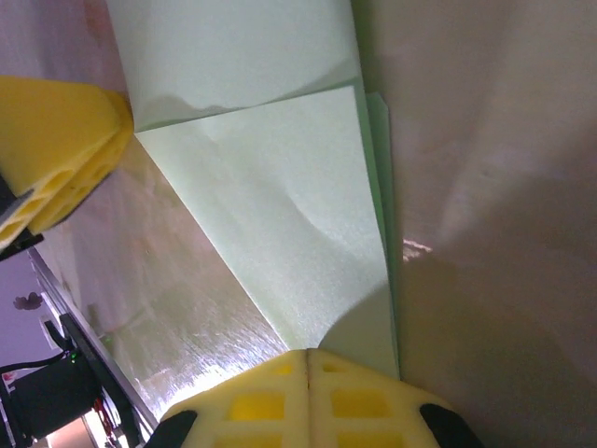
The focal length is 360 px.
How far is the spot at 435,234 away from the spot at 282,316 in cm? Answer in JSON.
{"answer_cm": 5.2}
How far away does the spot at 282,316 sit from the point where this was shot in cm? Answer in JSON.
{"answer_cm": 9.8}
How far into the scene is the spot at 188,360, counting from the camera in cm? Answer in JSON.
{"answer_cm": 16.5}
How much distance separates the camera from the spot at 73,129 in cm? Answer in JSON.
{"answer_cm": 11.0}
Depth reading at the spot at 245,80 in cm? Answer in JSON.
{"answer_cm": 7.9}
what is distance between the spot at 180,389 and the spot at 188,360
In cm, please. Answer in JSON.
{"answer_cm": 3.5}
